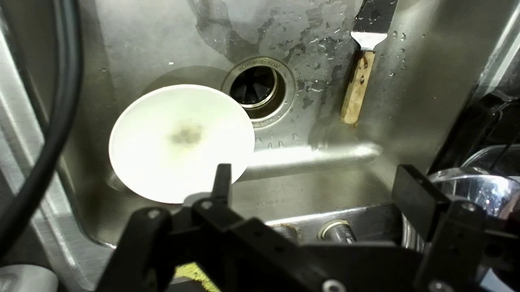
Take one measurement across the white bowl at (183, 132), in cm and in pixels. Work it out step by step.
Physical size ≈ 17.1 cm
Edges: (113, 168), (247, 115)
Size in the image = √((247 − 113)² + (168 − 115)²) = 144 px
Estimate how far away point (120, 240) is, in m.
0.09
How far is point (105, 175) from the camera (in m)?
0.40
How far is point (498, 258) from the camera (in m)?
0.11
